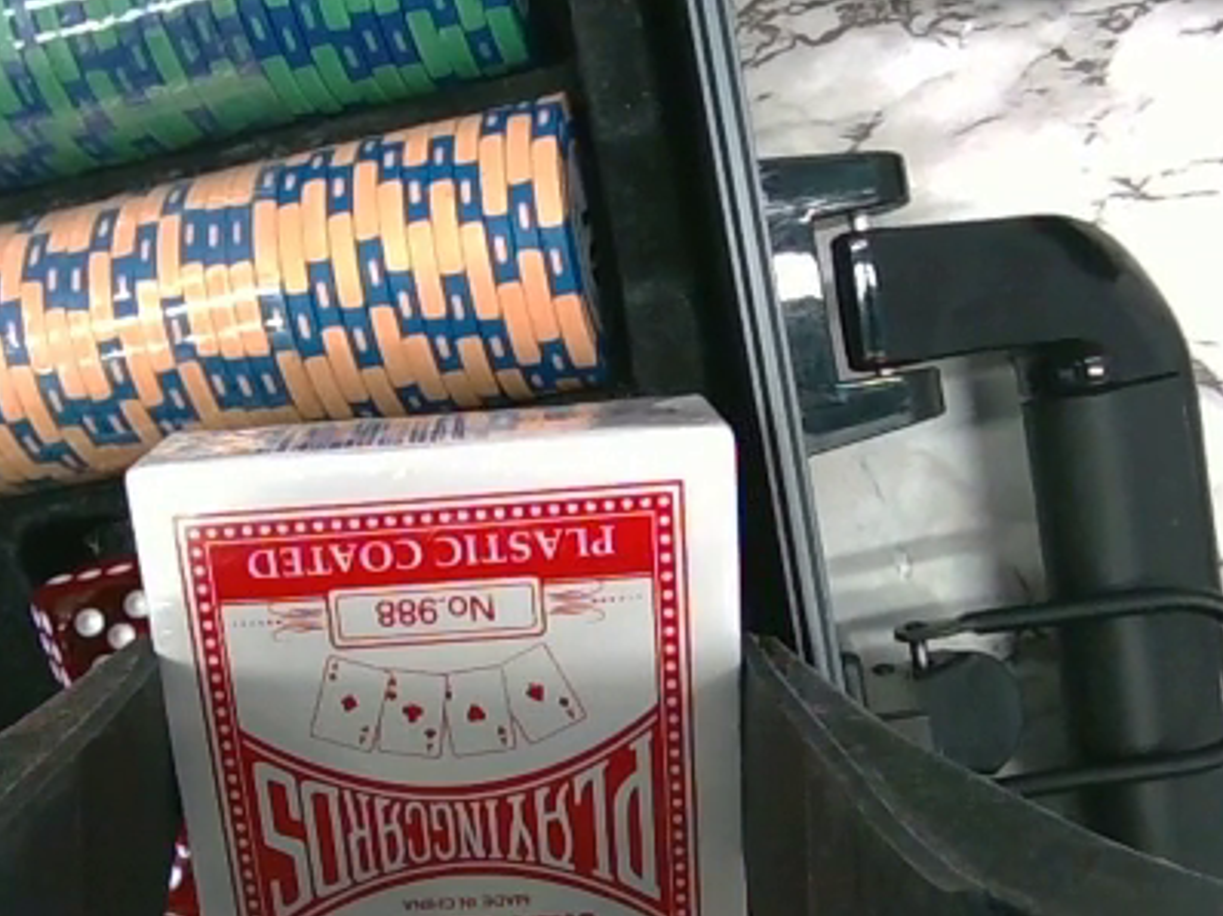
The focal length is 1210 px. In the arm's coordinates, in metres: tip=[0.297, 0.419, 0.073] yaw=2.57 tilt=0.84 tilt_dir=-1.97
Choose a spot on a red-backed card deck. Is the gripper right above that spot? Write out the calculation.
Red-backed card deck: at (450, 634)
Where the gripper would land: (466, 670)
Error right in the picture ~ 0.002 m
Error up in the picture ~ 0.007 m
Picture right, in the arm's axes = (cos(yaw), sin(yaw)) = (cos(2.57), sin(2.57)) = (-0.841, 0.541)
Picture up, in the arm's axes = (-sin(yaw), cos(yaw)) = (-0.541, -0.841)
Move = error right * picture right + error up * picture up = 0.002 * (-0.841, 0.541) + 0.007 * (-0.541, -0.841) = (-0.005, -0.005) m
Target = tip + move = (0.297, 0.419) + (-0.005, -0.005) = (0.292, 0.414) m
Distance to move = sqrt((-0.005)**2 + (-0.005)**2) = 0.007 m
Lined up (within 0.02 m)? 0.007 < 0.02, so yes
